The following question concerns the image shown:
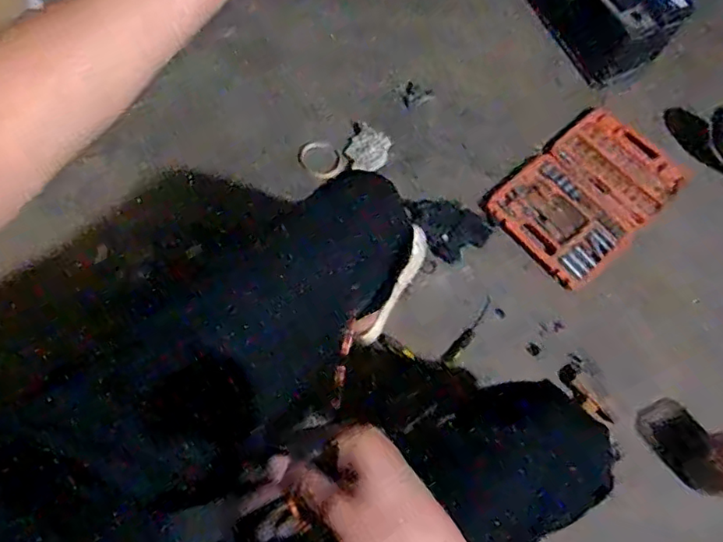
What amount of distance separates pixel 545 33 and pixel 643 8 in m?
0.20

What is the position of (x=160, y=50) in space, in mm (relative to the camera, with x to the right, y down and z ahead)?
(-133, -146, 371)

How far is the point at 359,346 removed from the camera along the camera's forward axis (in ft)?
3.35

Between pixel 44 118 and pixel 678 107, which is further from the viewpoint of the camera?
pixel 678 107

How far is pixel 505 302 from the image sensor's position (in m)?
1.07

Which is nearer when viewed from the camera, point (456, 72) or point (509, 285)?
point (509, 285)

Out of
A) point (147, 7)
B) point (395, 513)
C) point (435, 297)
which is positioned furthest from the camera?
point (435, 297)

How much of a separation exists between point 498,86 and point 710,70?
1.433ft

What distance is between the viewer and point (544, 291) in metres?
1.07

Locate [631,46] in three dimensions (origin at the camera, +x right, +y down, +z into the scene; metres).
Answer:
(0.580, -0.482, 1.200)

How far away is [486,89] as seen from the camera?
1.35 m

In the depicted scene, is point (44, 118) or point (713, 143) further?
point (713, 143)

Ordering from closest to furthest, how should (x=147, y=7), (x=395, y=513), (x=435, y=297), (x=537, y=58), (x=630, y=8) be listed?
(x=395, y=513)
(x=147, y=7)
(x=435, y=297)
(x=630, y=8)
(x=537, y=58)

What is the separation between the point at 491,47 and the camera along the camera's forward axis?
4.368 feet

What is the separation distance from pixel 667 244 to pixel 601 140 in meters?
0.27

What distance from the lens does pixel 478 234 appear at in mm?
1092

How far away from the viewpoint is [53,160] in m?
0.35

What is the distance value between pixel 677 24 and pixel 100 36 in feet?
3.93

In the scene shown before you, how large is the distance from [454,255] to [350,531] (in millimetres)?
809

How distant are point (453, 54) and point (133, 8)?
44.15 inches

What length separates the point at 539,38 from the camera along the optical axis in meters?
1.29

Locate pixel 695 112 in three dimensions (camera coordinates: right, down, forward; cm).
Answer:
(70.8, -33.6, 118.5)

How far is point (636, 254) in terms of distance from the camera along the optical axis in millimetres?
1238
